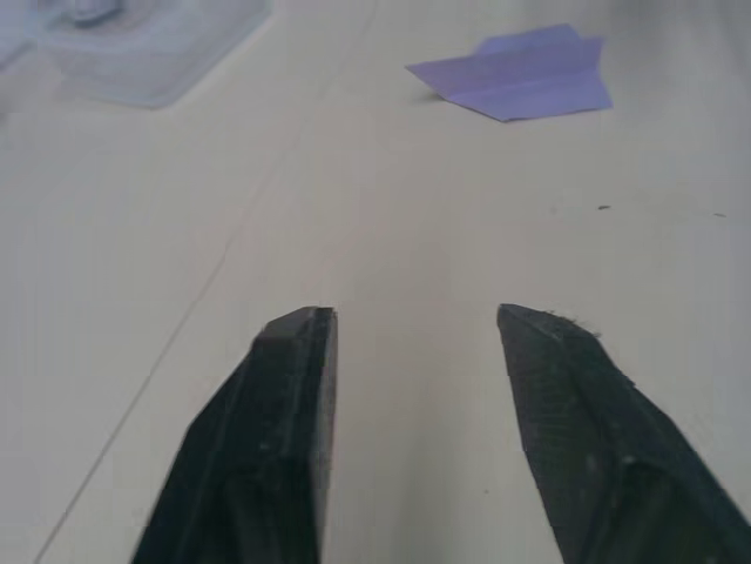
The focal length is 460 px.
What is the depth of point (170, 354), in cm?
25.3
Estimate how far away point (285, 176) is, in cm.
32.7
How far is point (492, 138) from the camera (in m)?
0.316
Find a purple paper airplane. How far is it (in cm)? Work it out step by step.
Pixel: (516, 86)
Edges: (432, 90), (599, 64)
Apparent span = √((599 - 432)² + (90 - 64)²) = 169 px
True span ≈ 12.4 cm
Distance = focal length × true span / apparent span = 460 × 12.4 / 169 = 33.8 cm
